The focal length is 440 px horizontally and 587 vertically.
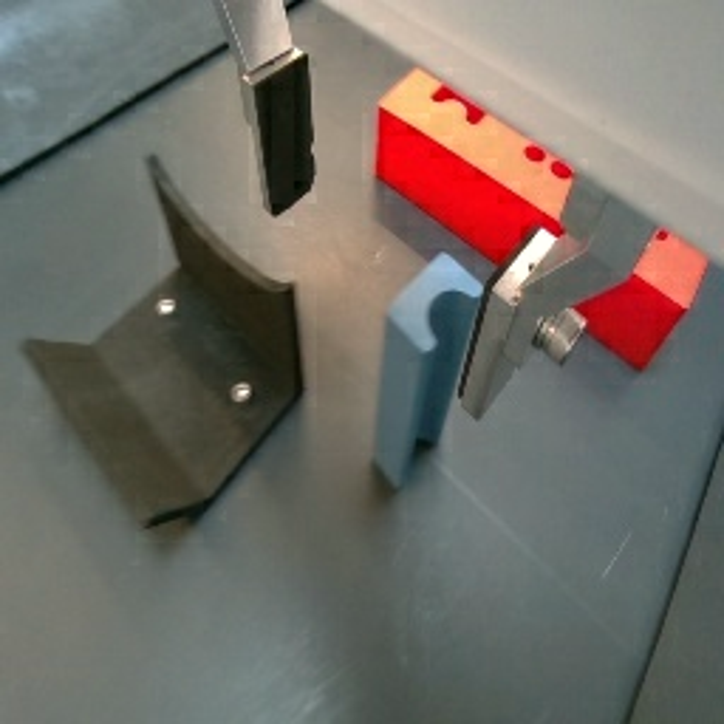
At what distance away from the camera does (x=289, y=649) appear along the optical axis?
21.5 cm

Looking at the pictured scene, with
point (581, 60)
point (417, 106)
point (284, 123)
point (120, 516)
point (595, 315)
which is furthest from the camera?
point (417, 106)

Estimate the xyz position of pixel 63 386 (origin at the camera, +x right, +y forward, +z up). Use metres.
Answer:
(-0.157, 0.237, -0.010)

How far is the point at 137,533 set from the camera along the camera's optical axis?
0.238 meters

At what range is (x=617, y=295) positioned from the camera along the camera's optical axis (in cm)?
27.6

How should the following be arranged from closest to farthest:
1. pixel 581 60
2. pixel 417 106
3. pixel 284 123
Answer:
pixel 581 60
pixel 284 123
pixel 417 106

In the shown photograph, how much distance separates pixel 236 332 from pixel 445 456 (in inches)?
5.73

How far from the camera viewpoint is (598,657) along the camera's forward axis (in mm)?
217

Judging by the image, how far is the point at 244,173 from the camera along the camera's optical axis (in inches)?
14.54

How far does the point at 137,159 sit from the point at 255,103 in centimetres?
28.5

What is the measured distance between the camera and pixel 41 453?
0.841 ft

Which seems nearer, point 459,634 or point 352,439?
point 459,634

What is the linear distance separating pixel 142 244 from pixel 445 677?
0.297 metres

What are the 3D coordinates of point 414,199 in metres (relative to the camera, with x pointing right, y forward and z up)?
(0.049, 0.355, 0.098)

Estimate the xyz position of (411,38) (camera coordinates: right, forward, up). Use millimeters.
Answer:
(11, 83, 46)

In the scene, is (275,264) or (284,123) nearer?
(284,123)

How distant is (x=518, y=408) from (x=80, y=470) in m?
0.264

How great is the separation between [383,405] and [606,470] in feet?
0.477

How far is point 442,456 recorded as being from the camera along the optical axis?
0.262 metres

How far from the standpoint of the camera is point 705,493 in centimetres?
24.8

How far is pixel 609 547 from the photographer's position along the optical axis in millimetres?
241

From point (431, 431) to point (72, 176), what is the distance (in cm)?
33.2

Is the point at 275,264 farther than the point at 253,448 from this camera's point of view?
Yes
